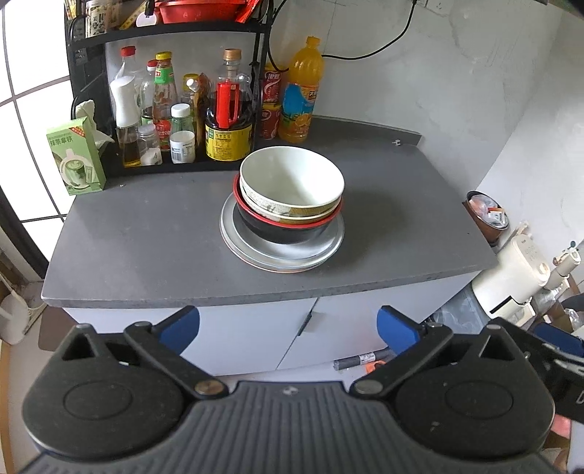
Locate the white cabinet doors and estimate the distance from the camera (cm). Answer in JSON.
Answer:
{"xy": [256, 335], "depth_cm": 58.1}

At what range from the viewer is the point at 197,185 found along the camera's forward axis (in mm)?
523

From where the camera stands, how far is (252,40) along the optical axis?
19.71 inches

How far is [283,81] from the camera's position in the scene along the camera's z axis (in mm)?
588

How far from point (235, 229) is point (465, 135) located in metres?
0.982

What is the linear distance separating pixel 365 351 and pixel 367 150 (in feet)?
2.524

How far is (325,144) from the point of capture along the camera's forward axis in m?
0.708

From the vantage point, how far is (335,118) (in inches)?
28.86

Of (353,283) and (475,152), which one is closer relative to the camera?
(353,283)

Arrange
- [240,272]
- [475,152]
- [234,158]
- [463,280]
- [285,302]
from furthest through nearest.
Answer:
[475,152], [463,280], [234,158], [285,302], [240,272]

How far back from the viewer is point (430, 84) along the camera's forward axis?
661 millimetres

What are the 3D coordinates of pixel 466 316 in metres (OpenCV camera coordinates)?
(0.625, 0.256, 0.778)

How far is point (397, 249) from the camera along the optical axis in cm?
50.6

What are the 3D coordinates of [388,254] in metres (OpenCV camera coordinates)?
(0.190, 0.020, 0.495)

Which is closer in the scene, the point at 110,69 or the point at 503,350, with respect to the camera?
the point at 503,350

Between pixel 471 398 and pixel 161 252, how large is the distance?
0.445 m

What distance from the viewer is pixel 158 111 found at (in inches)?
18.32

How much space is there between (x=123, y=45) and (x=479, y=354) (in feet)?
2.506
